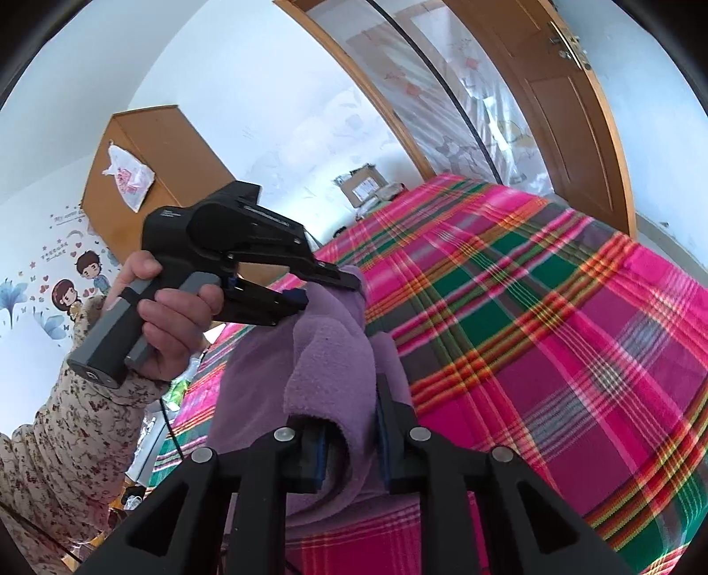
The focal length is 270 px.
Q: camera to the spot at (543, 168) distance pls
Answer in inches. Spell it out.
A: fifty-two inches
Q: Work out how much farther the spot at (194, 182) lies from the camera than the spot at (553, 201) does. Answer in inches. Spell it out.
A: thirty-eight inches
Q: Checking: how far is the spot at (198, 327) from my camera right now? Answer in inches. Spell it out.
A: six inches
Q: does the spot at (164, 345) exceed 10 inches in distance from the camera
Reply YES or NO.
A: NO
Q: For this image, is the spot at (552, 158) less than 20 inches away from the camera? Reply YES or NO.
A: NO
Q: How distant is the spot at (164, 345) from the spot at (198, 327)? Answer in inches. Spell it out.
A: one inch
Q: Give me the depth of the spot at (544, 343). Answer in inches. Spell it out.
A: six inches
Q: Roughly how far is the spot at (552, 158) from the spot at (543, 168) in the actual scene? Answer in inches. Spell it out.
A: nine inches
